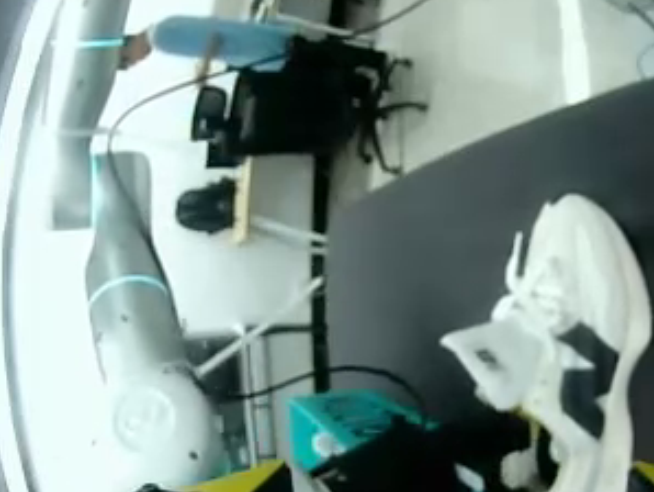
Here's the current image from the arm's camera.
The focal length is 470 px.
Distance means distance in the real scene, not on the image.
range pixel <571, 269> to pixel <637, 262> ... 6.3 cm
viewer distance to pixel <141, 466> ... 26.4 cm
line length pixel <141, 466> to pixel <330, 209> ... 322.6 cm
